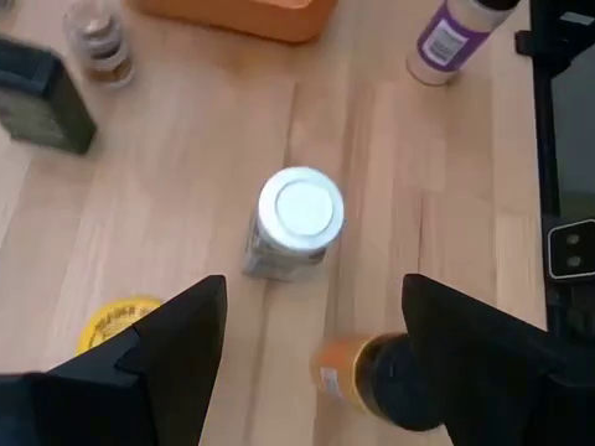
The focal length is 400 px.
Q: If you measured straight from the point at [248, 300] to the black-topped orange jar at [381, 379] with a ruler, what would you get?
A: roughly 128 mm
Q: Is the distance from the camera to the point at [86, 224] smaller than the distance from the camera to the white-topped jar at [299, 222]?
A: Nope
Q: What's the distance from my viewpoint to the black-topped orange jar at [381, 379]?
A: Maybe 185 mm.
